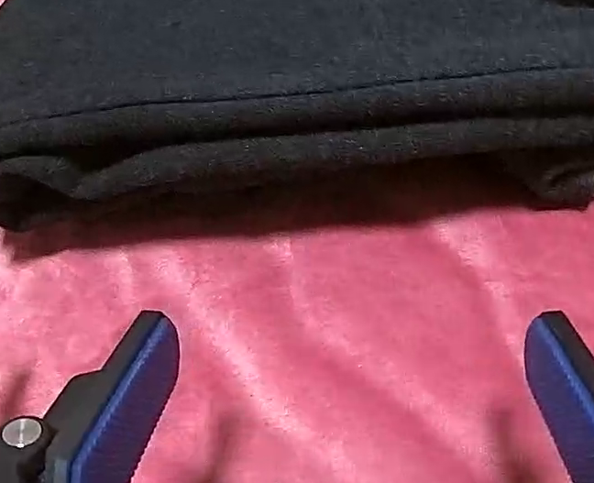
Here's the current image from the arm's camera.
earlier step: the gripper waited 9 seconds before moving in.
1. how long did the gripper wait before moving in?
it waited 9 seconds.
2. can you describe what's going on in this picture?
a folded piece of dark fabric, probably clothing, is lying on a soft pink surface. two gripper fingers with blue ridged inner pads reach in from the bottom corners, open and not holding anything.
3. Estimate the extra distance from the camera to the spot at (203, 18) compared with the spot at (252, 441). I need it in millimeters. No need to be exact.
38
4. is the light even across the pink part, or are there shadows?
it's brightly lit in places, but there are shadows too, including a dark one along the edge of the folded fabric.
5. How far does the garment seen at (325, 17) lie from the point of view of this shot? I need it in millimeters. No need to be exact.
180
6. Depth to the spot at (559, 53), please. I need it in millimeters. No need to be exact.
151
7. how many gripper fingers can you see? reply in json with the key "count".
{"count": 2}
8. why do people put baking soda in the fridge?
it helps absorb unpleasant smells.
